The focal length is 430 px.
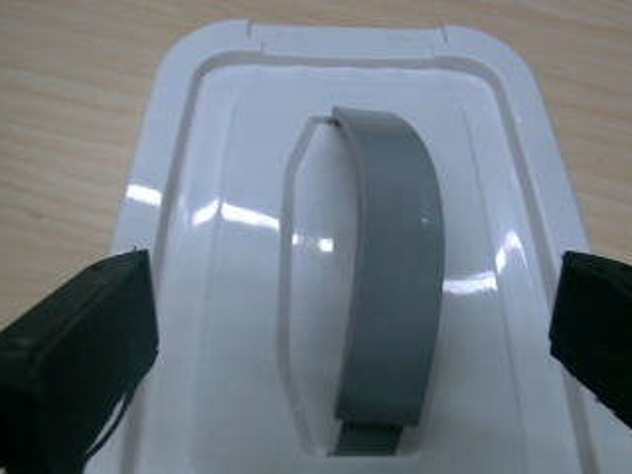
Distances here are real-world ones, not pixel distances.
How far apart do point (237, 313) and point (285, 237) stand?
33 millimetres

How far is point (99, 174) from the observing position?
178mm

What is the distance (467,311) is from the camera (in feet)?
0.51

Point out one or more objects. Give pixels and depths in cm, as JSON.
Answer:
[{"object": "white lid", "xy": [224, 245], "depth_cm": 15.9}]

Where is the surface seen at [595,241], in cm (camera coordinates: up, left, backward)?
(-0.2, -11.0, -16.8)

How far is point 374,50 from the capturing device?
0.20m

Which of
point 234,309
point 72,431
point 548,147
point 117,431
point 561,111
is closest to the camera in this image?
point 72,431

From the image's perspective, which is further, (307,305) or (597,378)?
(307,305)

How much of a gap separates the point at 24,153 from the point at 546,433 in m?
0.23

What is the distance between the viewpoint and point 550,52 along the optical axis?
216mm

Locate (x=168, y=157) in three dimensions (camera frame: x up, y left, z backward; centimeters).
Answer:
(3.2, 5.8, -17.0)

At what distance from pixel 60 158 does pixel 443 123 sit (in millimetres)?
165

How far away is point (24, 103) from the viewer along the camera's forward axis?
0.636ft

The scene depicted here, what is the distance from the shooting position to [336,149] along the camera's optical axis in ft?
0.58

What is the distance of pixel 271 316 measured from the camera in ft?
0.50

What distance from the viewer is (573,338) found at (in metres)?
0.08

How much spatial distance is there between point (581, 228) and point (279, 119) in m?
0.13

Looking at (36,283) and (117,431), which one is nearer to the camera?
(117,431)
